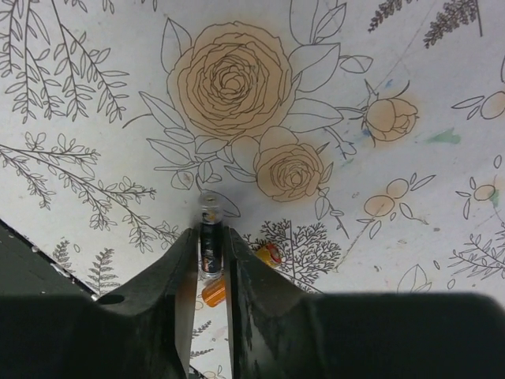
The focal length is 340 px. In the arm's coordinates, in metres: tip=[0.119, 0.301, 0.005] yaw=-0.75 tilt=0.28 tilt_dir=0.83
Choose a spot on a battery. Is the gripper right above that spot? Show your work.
Battery: at (211, 237)
Going straight down, the gripper lands at: (209, 235)
Gap right in the picture: about 0.000 m
Gap up in the picture: about 0.001 m
Picture right, in the arm's axes = (cos(yaw), sin(yaw)) = (cos(-0.75), sin(-0.75)) = (0.732, -0.682)
Picture up, in the arm's axes = (-sin(yaw), cos(yaw)) = (0.682, 0.732)
Move = gap right * picture right + gap up * picture up = 0.000 * (0.732, -0.682) + 0.001 * (0.682, 0.732) = (0.001, 0.001) m
New position = tip + move = (0.119, 0.301) + (0.001, 0.001) = (0.120, 0.302) m
Length of the move = sqrt(0.001^2 + 0.001^2) = 0.001 m
Lined up (within 0.02 m)? 0.001 < 0.02, so yes
